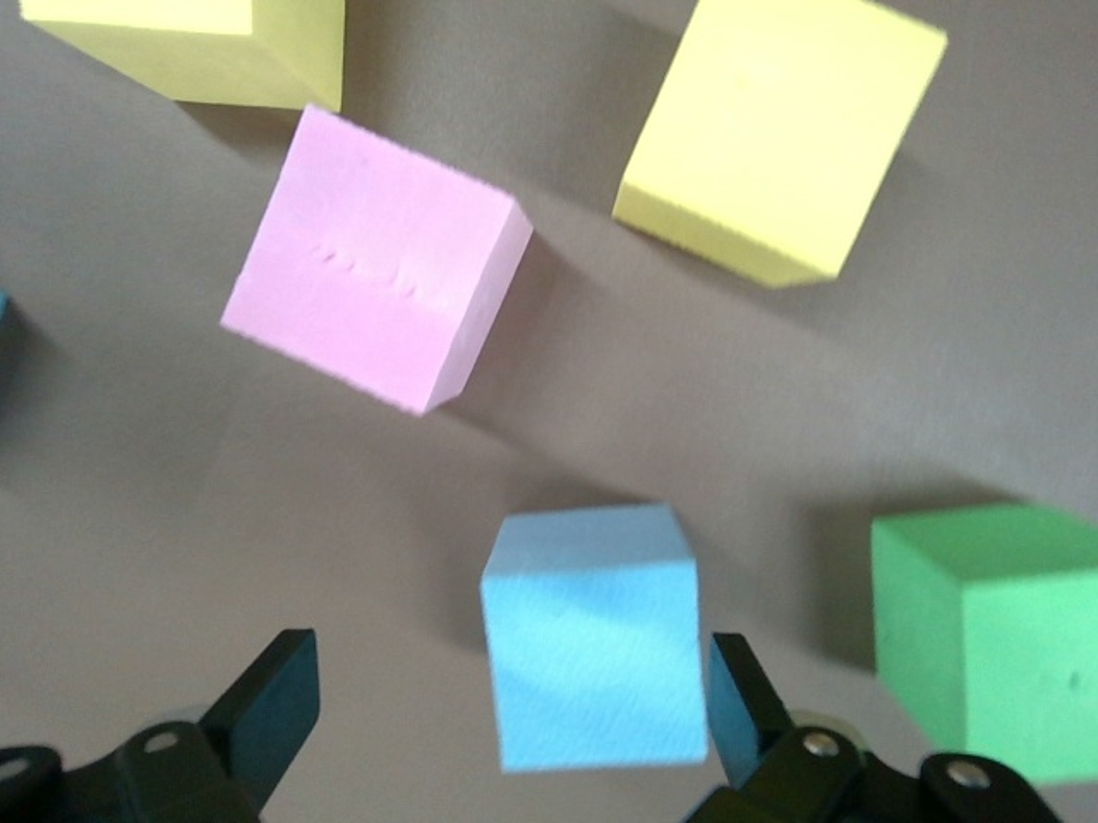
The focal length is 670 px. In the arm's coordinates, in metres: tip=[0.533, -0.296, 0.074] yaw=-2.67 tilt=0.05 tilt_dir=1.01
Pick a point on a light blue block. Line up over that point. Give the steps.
Light blue block: pixel (596, 636)
Where the gripper would land: (520, 633)
Error right in the picture ≈ 0.021 m
Error up in the picture ≈ -0.001 m
Picture right, in the arm's axes = (cos(yaw), sin(yaw)) = (cos(-2.67), sin(-2.67)) = (-0.891, -0.454)
Picture up, in the arm's axes = (-sin(yaw), cos(yaw)) = (0.454, -0.891)
Move = error right * picture right + error up * picture up = 0.021 * (-0.891, -0.454) + (-0.001) * (0.454, -0.891) = (-0.019, -0.009) m
New position = tip + move = (0.533, -0.296) + (-0.019, -0.009) = (0.514, -0.305) m
Distance to move = sqrt((-0.019)^2 + (-0.009)^2) = 0.021 m
Already lined up (within 0.02 m)? 0.021 >= 0.02, so no
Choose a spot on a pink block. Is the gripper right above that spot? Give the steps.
Pink block: pixel (380, 258)
Where the gripper would land: (520, 633)
Error right in the picture ≈ -0.035 m
Error up in the picture ≈ 0.103 m
Picture right, in the arm's axes = (cos(yaw), sin(yaw)) = (cos(-2.67), sin(-2.67)) = (-0.891, -0.454)
Picture up, in the arm's axes = (-sin(yaw), cos(yaw)) = (0.454, -0.891)
Move = error right * picture right + error up * picture up = -0.035 * (-0.891, -0.454) + 0.103 * (0.454, -0.891) = (0.078, -0.076) m
New position = tip + move = (0.533, -0.296) + (0.078, -0.076) = (0.611, -0.372) m
Distance to move = sqrt(0.078^2 + (-0.076)^2) = 0.109 m
Lined up (within 0.02 m)? 0.109 >= 0.02, so no
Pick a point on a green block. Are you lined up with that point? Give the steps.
Green block: pixel (995, 636)
Where the gripper would land: (520, 633)
Error right in the picture ≈ 0.131 m
Error up in the picture ≈ -0.001 m
Picture right, in the arm's axes = (cos(yaw), sin(yaw)) = (cos(-2.67), sin(-2.67)) = (-0.891, -0.454)
Picture up, in the arm's axes = (-sin(yaw), cos(yaw)) = (0.454, -0.891)
Move = error right * picture right + error up * picture up = 0.131 * (-0.891, -0.454) + (-0.001) * (0.454, -0.891) = (-0.117, -0.059) m
New position = tip + move = (0.533, -0.296) + (-0.117, -0.059) = (0.416, -0.355) m
Distance to move = sqrt((-0.117)^2 + (-0.059)^2) = 0.131 m
Lined up (within 0.02 m)? 0.131 >= 0.02, so no
